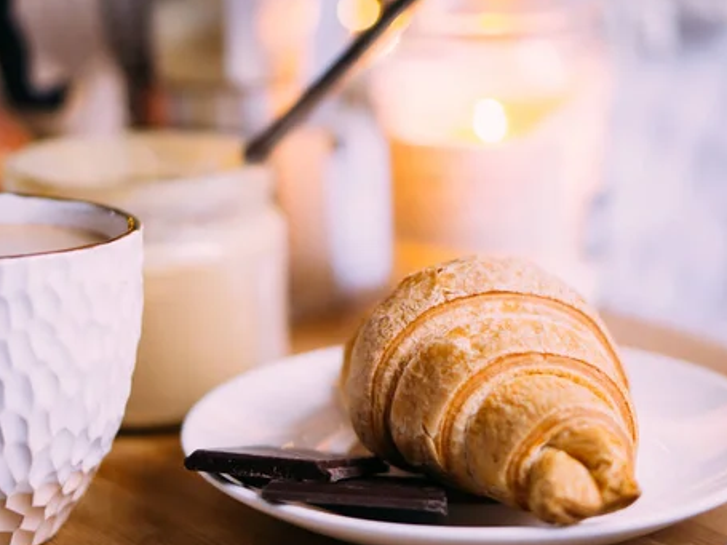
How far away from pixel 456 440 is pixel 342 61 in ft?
0.85

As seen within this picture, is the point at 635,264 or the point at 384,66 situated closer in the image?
the point at 384,66

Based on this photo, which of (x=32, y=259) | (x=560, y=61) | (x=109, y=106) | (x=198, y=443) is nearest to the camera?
(x=32, y=259)

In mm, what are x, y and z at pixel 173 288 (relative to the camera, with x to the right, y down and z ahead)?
(-109, 9, 663)

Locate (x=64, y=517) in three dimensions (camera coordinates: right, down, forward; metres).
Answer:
(-0.14, 0.11, 0.53)

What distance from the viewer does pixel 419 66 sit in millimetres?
879

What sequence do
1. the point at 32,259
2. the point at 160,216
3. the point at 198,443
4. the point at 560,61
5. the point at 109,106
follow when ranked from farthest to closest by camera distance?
the point at 109,106 > the point at 560,61 > the point at 160,216 > the point at 198,443 > the point at 32,259

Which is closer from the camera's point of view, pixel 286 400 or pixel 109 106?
pixel 286 400

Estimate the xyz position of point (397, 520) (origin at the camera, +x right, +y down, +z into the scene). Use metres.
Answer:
(0.01, 0.10, 0.48)

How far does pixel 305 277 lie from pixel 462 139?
160 mm

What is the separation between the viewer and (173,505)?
21.9 inches

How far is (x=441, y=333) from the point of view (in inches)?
19.6

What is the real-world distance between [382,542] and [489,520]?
59 millimetres

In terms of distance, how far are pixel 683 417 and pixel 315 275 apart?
1.20 feet

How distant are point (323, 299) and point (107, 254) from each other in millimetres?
416

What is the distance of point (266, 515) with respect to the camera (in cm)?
54

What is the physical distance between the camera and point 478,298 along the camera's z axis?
0.51 m

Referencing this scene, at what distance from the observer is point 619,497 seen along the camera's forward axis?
17.3 inches

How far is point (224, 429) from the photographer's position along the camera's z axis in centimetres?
57

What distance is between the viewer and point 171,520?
0.54 metres

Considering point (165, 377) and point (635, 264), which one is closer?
point (165, 377)

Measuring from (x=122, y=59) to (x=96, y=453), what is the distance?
0.64 meters

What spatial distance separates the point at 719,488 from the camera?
0.49m
